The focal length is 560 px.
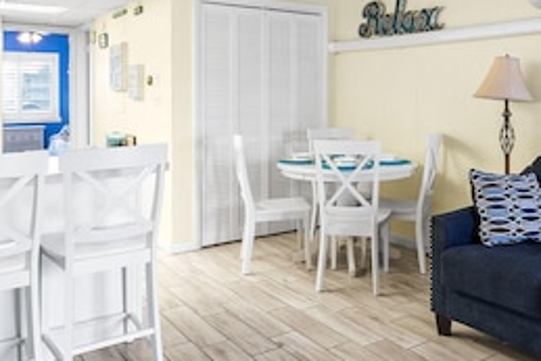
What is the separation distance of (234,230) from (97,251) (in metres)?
2.55

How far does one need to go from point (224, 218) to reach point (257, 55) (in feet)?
4.91

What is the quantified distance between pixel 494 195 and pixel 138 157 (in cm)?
186

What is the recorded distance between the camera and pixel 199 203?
508 centimetres

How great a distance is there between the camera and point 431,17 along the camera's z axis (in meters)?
4.35

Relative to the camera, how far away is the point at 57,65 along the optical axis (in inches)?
321

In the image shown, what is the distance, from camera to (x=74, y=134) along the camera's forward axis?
8214 millimetres

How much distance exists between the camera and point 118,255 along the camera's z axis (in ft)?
9.13

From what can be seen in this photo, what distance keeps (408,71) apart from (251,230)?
1866mm

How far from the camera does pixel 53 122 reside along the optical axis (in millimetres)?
8227

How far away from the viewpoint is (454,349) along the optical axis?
2968 millimetres

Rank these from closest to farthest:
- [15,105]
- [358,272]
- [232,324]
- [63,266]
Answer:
[63,266] → [232,324] → [358,272] → [15,105]

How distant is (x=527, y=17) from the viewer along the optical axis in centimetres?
358

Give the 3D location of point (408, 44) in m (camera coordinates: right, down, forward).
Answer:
(1.20, -1.17, 4.63)

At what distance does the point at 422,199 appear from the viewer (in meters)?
4.10

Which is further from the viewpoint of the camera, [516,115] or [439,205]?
[439,205]

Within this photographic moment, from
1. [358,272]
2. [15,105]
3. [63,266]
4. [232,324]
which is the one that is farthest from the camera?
[15,105]

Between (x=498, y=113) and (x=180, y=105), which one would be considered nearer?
(x=498, y=113)

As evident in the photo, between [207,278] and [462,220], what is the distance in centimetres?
202

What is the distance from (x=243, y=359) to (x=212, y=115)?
8.23 feet

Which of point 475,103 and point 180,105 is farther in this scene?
point 180,105

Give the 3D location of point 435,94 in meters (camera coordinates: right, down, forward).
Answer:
(1.37, -0.71, 4.43)

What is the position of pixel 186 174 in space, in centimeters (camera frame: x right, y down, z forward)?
(-67, -9, 501)
